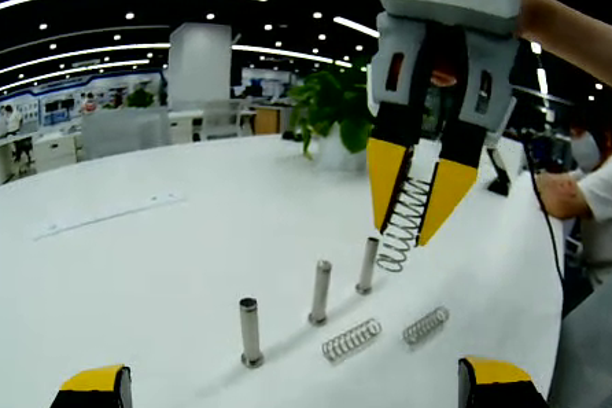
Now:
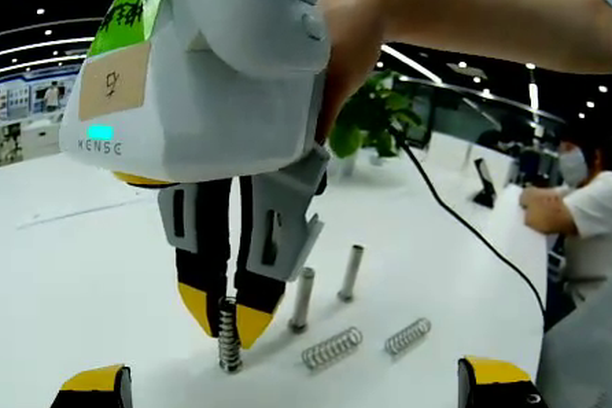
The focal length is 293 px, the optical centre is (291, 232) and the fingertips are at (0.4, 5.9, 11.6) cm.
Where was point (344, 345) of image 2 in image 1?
[363, 336]
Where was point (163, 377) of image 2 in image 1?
[186, 373]
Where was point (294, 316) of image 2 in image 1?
[313, 310]
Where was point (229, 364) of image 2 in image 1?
[251, 359]
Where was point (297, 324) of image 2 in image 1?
[316, 318]
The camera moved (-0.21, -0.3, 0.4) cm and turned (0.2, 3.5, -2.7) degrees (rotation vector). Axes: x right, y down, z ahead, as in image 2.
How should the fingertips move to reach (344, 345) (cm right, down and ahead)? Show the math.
Match in image 1: (363, 336)
Lens distortion: small
Without the rotation = (363, 336) rotated by (-0.2, -3.5, 2.7) degrees = (339, 339)
Parallax in y = 339 − 345 = -6 px, too small to triangulate
Depth by eye ≈ 22.2 cm
Right of the camera ≈ 4.3 cm
Down from the camera ≈ 9.2 cm
Offset = (right, down, depth) − fingertips = (4.3, 9.2, 22.2) − (0.4, 5.9, 11.6) = (3.9, 3.3, 10.6) cm
Between the fingers? no
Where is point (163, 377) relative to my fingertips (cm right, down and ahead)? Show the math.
Match in image 1: (186, 373)
Lens distortion: too large to triangulate
Depth by eye ≈ 17.6 cm
Right of the camera ≈ -9.1 cm
Down from the camera ≈ 10.4 cm
Offset = (right, down, depth) − fingertips = (-9.1, 10.4, 17.6) − (0.4, 5.9, 11.6) = (-9.5, 4.5, 6.0) cm
Between the fingers? no
